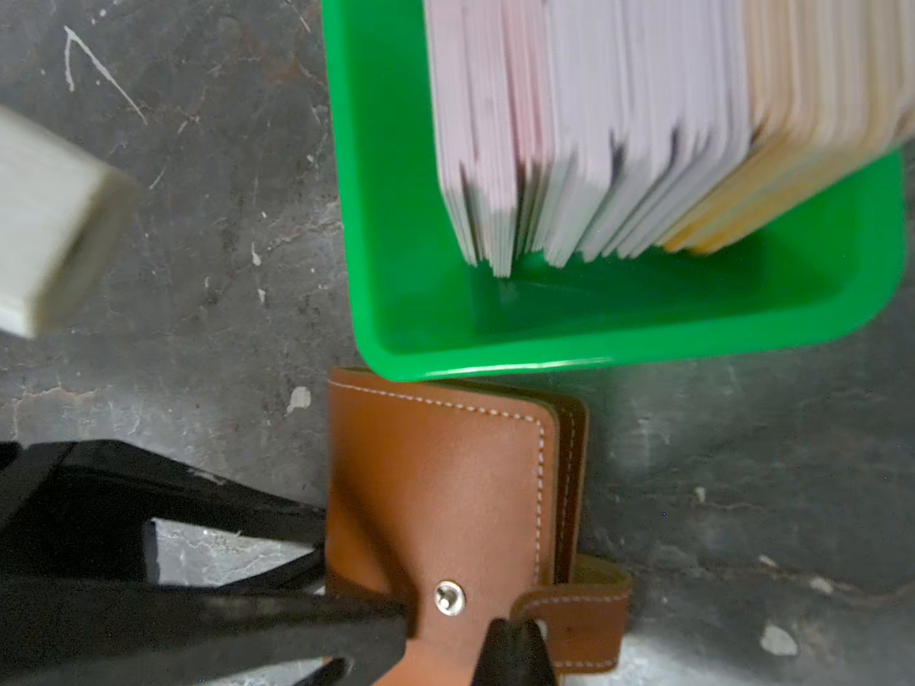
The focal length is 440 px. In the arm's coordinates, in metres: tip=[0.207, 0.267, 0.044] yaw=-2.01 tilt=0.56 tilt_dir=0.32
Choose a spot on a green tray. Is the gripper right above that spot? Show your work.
Green tray: at (825, 239)
Spot straight below the gripper: (527, 614)
Offset right in the picture ≈ 0.055 m
Offset up in the picture ≈ 0.076 m
Picture right, in the arm's axes = (cos(yaw), sin(yaw)) = (cos(-2.01), sin(-2.01)) = (-0.425, -0.905)
Picture up, in the arm's axes = (-sin(yaw), cos(yaw)) = (0.905, -0.425)
Move = offset right · picture right + offset up · picture up = 0.055 · (-0.425, -0.905) + 0.076 · (0.905, -0.425) = (0.045, -0.082) m
Target = tip + move = (0.207, 0.267) + (0.045, -0.082) = (0.252, 0.185) m
Length of the move = √(0.045² + (-0.082)²) = 0.094 m
Lined up (within 0.02 m)? 0.094 ≥ 0.02, so no
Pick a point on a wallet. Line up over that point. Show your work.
Wallet: at (457, 481)
Spot straight below the gripper: (527, 614)
Offset right in the picture ≈ -0.018 m
Offset up in the picture ≈ 0.029 m
Picture right, in the arm's axes = (cos(yaw), sin(yaw)) = (cos(-2.01), sin(-2.01)) = (-0.425, -0.905)
Picture up, in the arm's axes = (-sin(yaw), cos(yaw)) = (0.905, -0.425)
Move = offset right · picture right + offset up · picture up = -0.018 · (-0.425, -0.905) + 0.029 · (0.905, -0.425) = (0.034, 0.004) m
Target = tip + move = (0.207, 0.267) + (0.034, 0.004) = (0.241, 0.271) m
Length of the move = √(0.034² + 0.004²) = 0.034 m
Lined up to begin with (within 0.02 m)? 0.034 ≥ 0.02, so no
